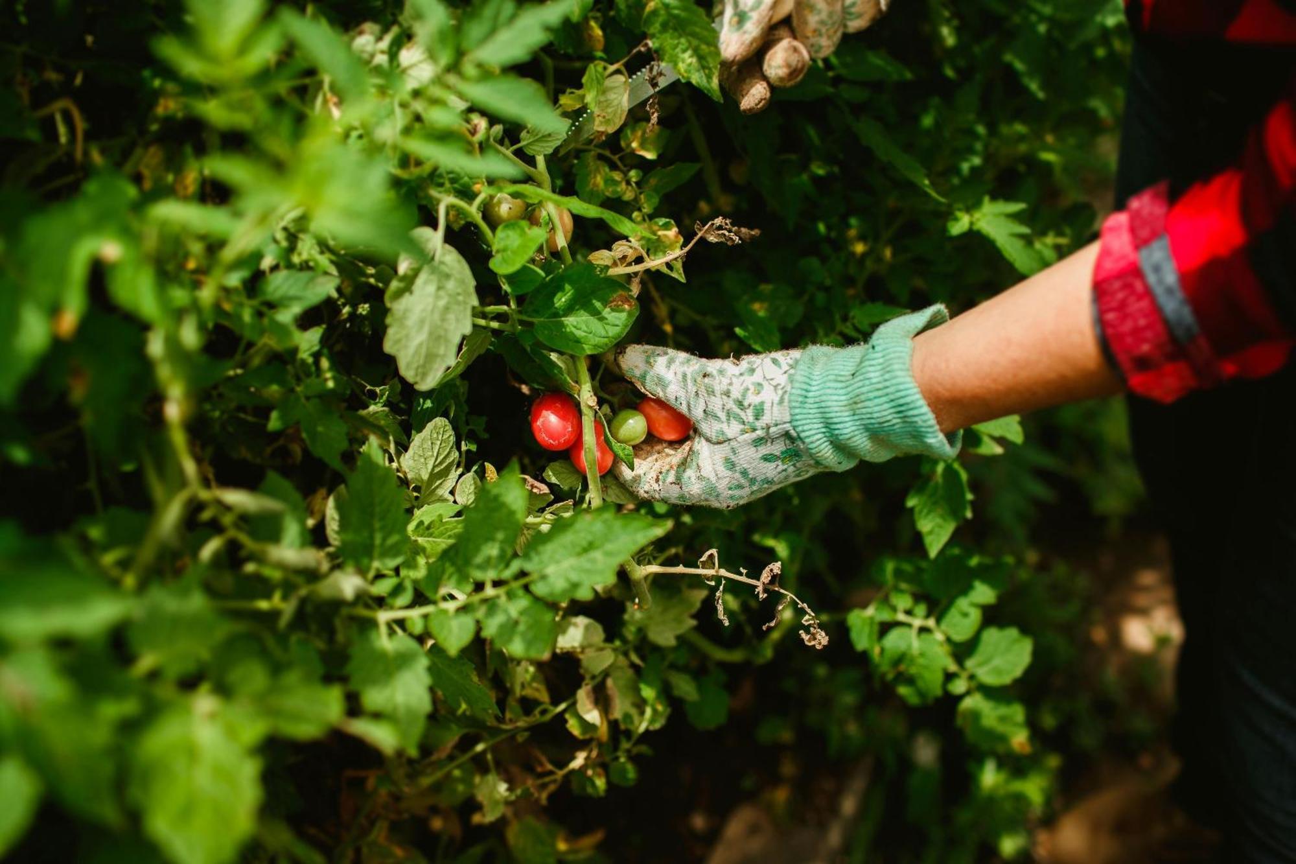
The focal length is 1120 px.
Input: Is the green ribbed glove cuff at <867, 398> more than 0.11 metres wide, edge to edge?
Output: nope
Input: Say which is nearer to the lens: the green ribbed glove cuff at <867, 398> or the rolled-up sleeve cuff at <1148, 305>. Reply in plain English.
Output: Weighing the green ribbed glove cuff at <867, 398> against the rolled-up sleeve cuff at <1148, 305> for camera distance, the nearer is the rolled-up sleeve cuff.
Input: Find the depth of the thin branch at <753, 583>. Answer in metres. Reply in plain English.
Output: The distance from the camera to the thin branch at <753, 583> is 0.734 metres.
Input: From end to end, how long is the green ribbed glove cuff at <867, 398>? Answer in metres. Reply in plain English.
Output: In real life, the green ribbed glove cuff at <867, 398> is about 0.124 metres long.
